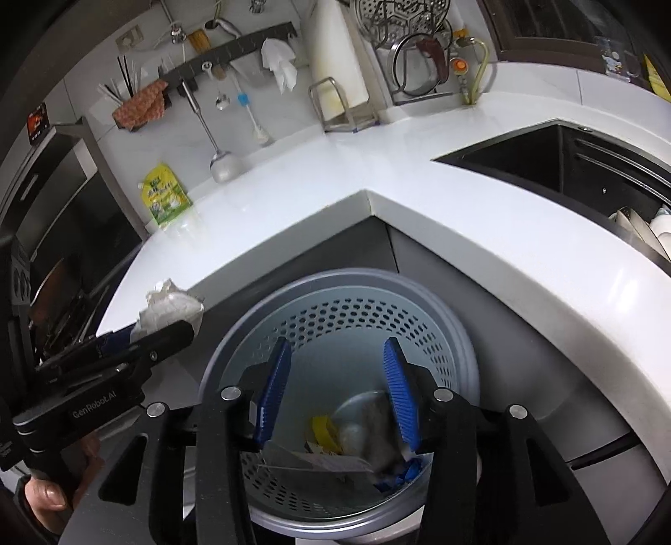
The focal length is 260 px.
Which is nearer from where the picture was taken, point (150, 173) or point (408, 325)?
point (408, 325)

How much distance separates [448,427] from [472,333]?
213mm

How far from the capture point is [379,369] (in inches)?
14.97

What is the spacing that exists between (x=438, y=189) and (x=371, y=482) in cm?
37.9

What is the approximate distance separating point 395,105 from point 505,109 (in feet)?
0.967

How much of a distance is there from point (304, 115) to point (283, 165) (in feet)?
1.017

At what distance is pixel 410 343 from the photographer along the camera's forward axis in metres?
0.294

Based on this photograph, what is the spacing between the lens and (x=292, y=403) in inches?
13.97

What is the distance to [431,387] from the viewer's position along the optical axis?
0.270 feet

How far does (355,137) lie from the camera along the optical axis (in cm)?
51.9

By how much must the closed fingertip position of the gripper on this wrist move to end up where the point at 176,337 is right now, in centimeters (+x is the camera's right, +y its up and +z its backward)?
(-10.3, 0.4, -1.0)

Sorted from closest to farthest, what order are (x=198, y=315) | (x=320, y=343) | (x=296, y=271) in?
(x=198, y=315) < (x=296, y=271) < (x=320, y=343)

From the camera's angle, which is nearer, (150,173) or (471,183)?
(471,183)

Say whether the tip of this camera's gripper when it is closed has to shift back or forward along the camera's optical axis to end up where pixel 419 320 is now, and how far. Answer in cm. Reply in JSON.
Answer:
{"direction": "forward", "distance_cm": 11.9}

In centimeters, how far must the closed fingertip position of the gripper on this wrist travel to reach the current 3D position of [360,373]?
28.6

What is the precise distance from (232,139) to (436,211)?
72.0 centimetres

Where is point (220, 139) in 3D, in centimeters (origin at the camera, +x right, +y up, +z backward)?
(-35.1, 44.4, -63.3)

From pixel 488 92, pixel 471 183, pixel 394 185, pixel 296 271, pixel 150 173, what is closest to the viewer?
pixel 471 183

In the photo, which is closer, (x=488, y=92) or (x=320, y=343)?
(x=320, y=343)

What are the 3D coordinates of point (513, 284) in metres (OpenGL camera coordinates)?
(0.110, 0.001, -0.133)

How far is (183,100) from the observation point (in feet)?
1.676

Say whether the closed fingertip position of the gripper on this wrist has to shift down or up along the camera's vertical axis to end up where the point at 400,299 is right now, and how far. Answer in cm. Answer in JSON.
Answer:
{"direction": "up", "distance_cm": 2.3}

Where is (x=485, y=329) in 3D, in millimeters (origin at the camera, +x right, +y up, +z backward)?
(143, -42, -217)

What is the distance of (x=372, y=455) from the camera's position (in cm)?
32.0

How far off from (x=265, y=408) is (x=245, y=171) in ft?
2.525

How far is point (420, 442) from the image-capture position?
61mm

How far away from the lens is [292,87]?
1.827ft
